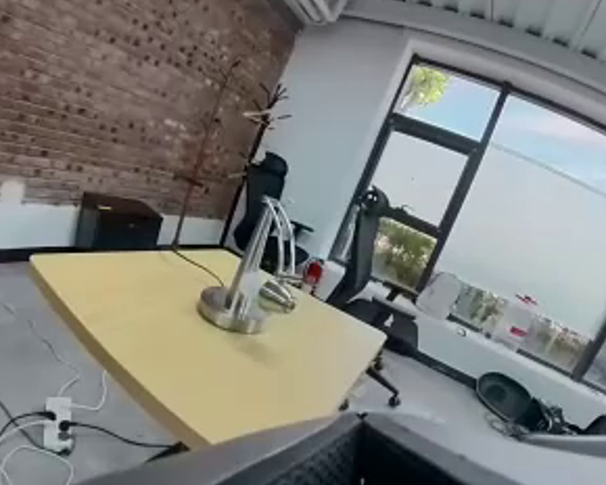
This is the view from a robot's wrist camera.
range the spot at <347, 122> to the lamp at <247, 276>: 2.50m.
nearer the camera, the lamp at <247, 276> or the spot at <174, 134>: The lamp at <247, 276>.
the spot at <456, 193> or the spot at <70, 297> in front: The spot at <70, 297>.
closer: the spot at <164, 32> or the spot at <235, 283>: The spot at <235, 283>.
